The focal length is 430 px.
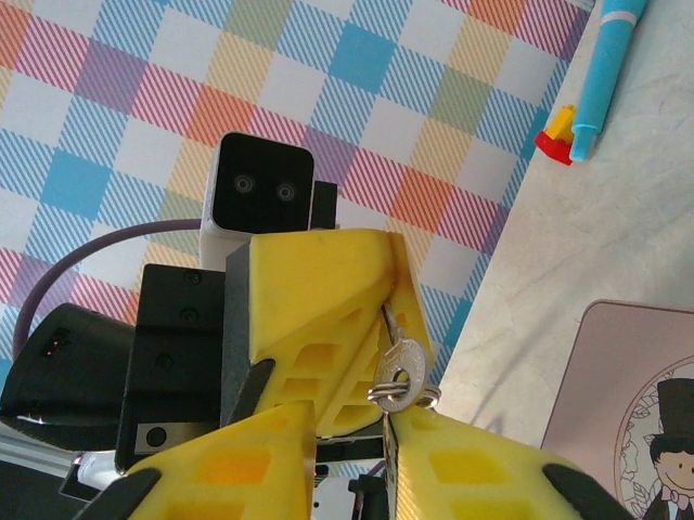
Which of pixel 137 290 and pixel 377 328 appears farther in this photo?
pixel 137 290

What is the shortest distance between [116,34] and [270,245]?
70.9 cm

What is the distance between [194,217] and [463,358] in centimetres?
46.9

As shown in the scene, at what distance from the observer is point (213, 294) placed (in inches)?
6.07

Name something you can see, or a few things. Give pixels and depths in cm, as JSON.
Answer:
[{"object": "key", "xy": [397, 358], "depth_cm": 8.8}]

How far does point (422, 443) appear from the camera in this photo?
70 millimetres

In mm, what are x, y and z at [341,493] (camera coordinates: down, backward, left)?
(226, -412, 1)

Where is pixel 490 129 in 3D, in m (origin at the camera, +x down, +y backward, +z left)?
(-0.221, -0.710, -0.249)

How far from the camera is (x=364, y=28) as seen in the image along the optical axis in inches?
26.37

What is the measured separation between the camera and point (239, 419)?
0.355 feet

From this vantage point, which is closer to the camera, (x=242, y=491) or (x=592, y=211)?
(x=242, y=491)

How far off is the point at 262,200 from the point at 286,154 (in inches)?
0.92

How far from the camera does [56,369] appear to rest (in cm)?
18.7

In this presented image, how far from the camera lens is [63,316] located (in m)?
0.199

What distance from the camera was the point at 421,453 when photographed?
6.8 cm

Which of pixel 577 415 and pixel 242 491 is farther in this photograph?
pixel 577 415

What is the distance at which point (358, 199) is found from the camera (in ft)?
2.301

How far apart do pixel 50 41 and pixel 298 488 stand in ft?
2.615
